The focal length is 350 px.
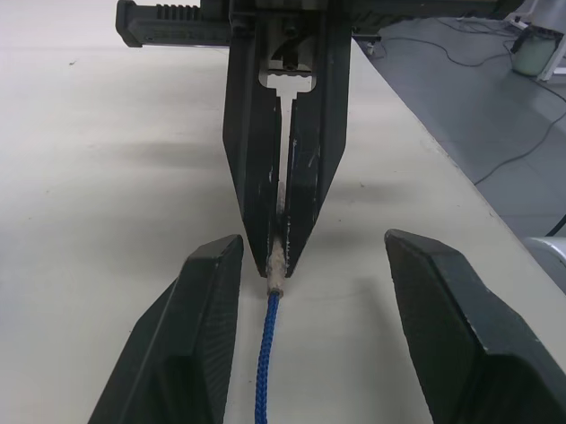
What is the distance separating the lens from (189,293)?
67mm

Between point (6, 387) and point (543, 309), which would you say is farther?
point (543, 309)

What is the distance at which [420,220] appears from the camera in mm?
127

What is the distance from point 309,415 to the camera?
0.079 m

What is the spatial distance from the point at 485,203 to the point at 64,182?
0.164 metres

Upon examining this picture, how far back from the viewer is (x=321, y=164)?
0.311 feet

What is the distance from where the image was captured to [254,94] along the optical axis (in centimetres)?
10.1

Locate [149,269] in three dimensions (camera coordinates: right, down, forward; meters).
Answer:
(-0.040, 0.017, 0.105)

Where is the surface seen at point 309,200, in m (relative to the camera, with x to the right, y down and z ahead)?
(0.007, -0.003, 0.096)

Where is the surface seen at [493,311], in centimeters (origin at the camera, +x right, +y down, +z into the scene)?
(3.6, 1.7, 6.0)

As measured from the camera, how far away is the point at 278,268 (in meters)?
0.099

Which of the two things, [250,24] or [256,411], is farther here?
[250,24]

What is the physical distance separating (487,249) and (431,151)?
5.8cm

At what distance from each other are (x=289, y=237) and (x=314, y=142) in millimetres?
27

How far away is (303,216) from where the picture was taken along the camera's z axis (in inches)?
3.85

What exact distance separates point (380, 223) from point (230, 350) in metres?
0.068

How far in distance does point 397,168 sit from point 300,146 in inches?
2.86

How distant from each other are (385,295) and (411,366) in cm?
2.1

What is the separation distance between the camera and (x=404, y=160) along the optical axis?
0.511ft

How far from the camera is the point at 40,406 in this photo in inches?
3.06
